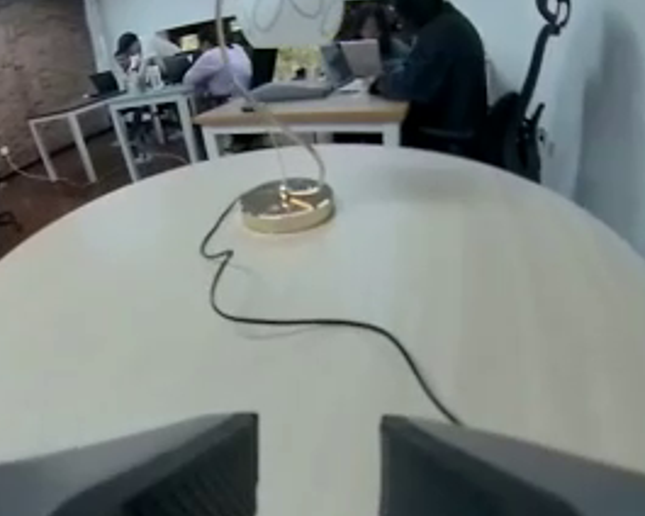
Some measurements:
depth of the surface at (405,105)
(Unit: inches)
44.6 in
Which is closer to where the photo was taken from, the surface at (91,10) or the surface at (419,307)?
the surface at (419,307)
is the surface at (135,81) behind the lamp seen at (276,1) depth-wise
yes
